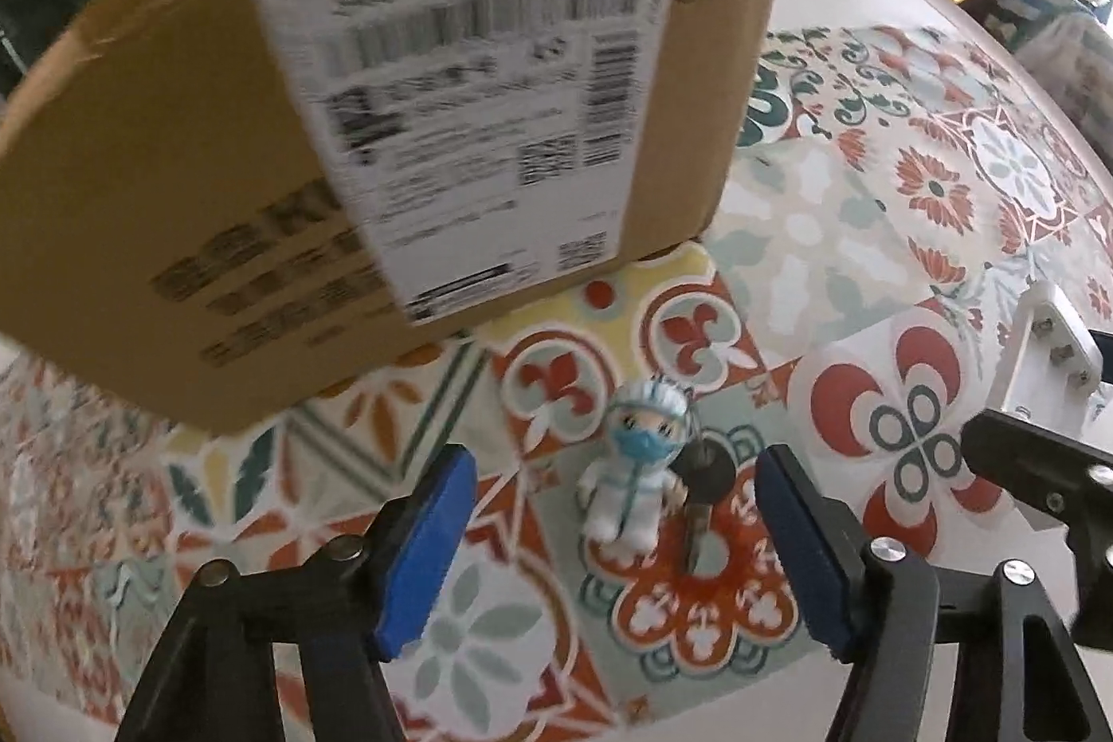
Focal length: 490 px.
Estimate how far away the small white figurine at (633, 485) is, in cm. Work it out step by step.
Real size ≈ 5.2 cm
Edges: (611, 543), (673, 383)
Apparent size = √((673 - 611)² + (543 - 383)²) = 172 px
Depth = focal length × real size / apparent size = 490 × 5.2 / 172 = 14.8 cm
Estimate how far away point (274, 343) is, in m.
0.13
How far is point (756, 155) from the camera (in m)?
0.21
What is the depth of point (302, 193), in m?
0.09
